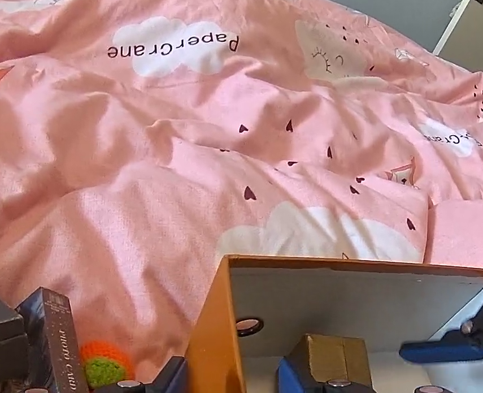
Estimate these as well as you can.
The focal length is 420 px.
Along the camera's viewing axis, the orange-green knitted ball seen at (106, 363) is 0.206 meters out.
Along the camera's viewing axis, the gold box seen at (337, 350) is 0.245 meters out.
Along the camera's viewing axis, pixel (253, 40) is 0.563 meters out.
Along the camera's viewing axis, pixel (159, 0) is 0.552 meters out.
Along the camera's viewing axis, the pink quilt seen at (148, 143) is 0.381 meters out.
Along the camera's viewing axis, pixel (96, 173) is 0.338 meters out.
